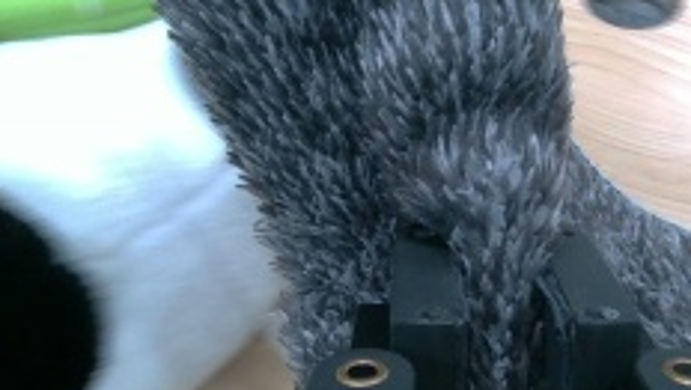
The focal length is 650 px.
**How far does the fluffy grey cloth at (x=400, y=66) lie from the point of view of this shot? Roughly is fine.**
approximately 0.09 metres

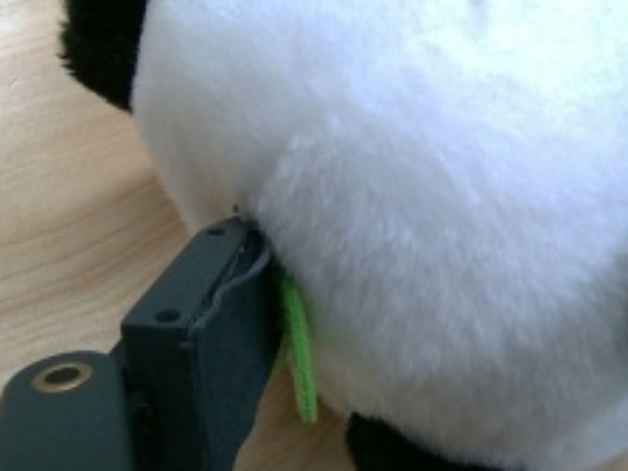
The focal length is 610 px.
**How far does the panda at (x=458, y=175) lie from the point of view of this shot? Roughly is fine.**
approximately 0.10 metres

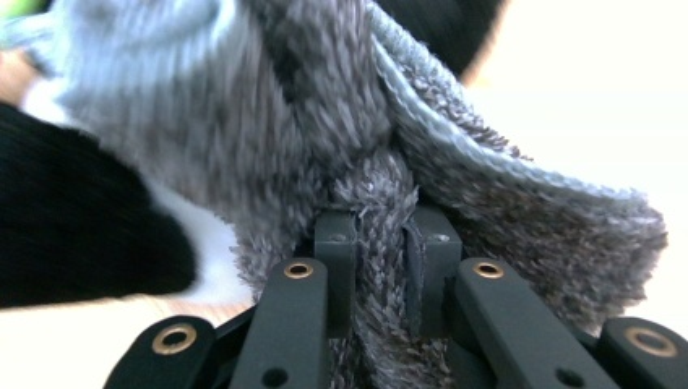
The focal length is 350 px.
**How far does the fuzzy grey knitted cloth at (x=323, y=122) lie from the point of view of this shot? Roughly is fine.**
approximately 0.08 metres

